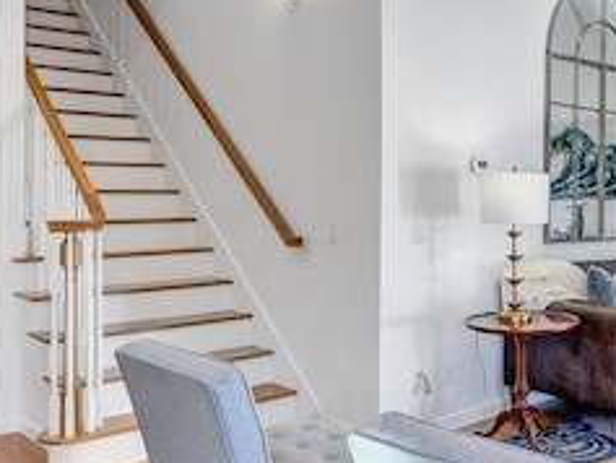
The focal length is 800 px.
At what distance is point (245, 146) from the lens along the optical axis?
16.7ft

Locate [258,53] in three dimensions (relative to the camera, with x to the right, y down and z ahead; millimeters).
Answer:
(-271, -1085, 4973)

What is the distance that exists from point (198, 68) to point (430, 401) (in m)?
2.75

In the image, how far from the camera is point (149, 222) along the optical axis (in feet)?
17.8

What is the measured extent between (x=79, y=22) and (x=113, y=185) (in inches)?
85.0

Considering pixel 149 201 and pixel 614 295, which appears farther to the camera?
pixel 149 201

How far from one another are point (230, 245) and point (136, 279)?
0.57 metres

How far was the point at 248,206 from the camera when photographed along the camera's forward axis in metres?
5.06

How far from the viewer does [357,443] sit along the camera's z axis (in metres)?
1.68

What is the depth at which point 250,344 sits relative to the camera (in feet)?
16.3

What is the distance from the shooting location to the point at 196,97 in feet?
18.1

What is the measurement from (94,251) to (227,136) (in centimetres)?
141

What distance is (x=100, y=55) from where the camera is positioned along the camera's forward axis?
6.89 meters

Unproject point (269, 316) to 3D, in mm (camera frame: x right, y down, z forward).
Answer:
(-196, 491, 4885)

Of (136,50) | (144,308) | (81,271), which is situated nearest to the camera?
(81,271)

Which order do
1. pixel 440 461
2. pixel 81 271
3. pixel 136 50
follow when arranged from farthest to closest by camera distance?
pixel 136 50 → pixel 81 271 → pixel 440 461

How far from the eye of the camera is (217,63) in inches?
213

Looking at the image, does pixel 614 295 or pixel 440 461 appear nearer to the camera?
pixel 440 461

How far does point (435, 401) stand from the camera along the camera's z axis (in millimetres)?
4357

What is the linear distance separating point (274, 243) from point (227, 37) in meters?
1.42

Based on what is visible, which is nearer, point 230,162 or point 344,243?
point 344,243

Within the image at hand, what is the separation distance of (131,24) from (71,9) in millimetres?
1266

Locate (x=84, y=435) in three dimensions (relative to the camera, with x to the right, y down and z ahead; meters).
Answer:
(-1.00, 0.95, 4.11)
